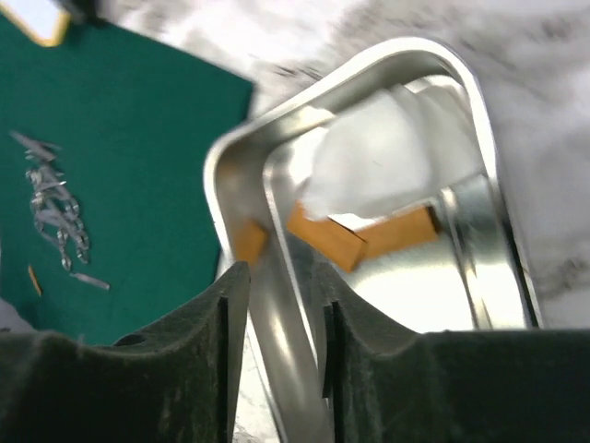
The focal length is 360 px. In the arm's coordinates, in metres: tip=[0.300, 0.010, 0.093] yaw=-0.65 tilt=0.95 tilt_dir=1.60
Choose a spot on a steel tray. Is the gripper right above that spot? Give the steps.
Steel tray: at (479, 129)
Spot straight below the gripper: (366, 236)
Error right in the picture ≈ 0.064 m
Error up in the picture ≈ 0.053 m
Picture right, in the arm's axes = (cos(yaw), sin(yaw)) = (cos(-0.65), sin(-0.65)) = (0.796, -0.605)
Picture up, in the arm's axes = (-sin(yaw), cos(yaw)) = (0.605, 0.796)
Move = error right * picture right + error up * picture up = 0.064 * (0.796, -0.605) + 0.053 * (0.605, 0.796) = (0.083, 0.003) m
New position = tip + move = (0.300, 0.010) + (0.083, 0.003) = (0.383, 0.013) m
Distance to move = sqrt(0.083^2 + 0.003^2) = 0.083 m
Lined up (within 0.02 m)? 0.083 >= 0.02, so no
